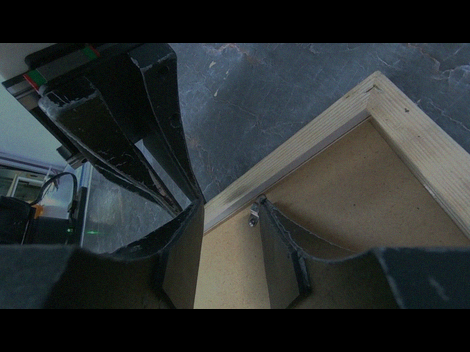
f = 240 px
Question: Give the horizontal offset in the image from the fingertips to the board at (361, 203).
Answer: 63 mm to the right

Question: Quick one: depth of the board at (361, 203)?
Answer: 116 mm

